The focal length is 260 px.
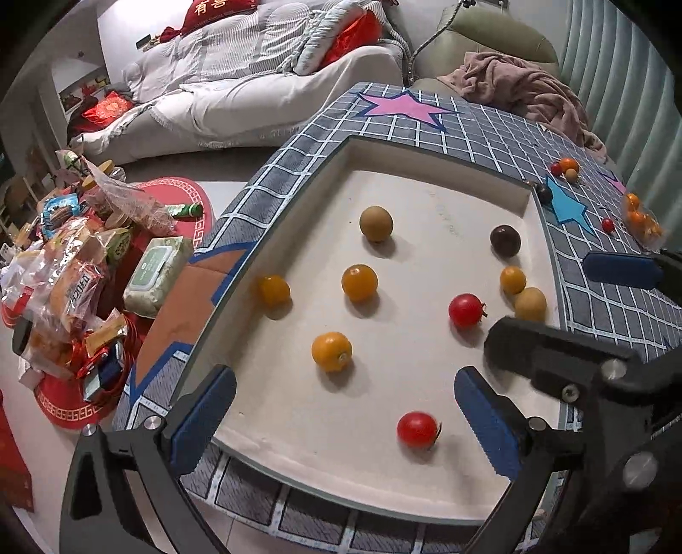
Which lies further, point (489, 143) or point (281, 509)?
point (489, 143)

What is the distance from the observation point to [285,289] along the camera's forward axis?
0.168 m

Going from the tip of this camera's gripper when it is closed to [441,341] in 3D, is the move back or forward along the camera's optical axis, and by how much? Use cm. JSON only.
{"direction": "forward", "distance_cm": 2.8}

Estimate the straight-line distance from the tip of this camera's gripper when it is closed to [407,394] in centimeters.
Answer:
4.6

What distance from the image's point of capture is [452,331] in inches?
6.36

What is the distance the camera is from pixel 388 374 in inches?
5.83

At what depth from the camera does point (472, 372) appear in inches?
3.77

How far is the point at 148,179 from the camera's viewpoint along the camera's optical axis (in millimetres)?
1297

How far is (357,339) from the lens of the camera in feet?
0.525

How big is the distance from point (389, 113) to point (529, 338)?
44.6 centimetres

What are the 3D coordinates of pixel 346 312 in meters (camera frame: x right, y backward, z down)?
(0.002, -0.170, 0.014)

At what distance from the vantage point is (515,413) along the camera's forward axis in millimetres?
67

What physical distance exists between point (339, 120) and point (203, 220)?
0.362m

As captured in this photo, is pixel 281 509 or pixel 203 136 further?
pixel 203 136

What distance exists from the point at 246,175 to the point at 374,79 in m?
0.770

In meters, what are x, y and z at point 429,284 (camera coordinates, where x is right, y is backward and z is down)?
(0.061, -0.181, -0.005)

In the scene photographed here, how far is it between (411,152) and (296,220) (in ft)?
0.481

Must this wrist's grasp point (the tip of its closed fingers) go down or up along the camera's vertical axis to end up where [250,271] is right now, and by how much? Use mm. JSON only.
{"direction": "up", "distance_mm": 47}

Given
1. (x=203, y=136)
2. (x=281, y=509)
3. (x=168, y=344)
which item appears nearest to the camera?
(x=281, y=509)

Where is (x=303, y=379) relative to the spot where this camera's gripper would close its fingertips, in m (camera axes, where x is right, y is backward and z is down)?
(-0.023, -0.017, 0.017)

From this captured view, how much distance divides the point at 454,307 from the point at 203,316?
0.557 feet

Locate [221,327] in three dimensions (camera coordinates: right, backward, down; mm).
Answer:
(-71, -140, 21)

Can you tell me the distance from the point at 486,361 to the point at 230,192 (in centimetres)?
127.6

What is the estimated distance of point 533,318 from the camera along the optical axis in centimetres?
14.9

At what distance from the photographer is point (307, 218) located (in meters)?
0.211

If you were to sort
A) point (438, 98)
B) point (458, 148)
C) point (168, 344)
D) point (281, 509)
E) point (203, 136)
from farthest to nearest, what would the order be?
point (203, 136) → point (438, 98) → point (458, 148) → point (168, 344) → point (281, 509)

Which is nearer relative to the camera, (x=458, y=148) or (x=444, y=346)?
(x=444, y=346)
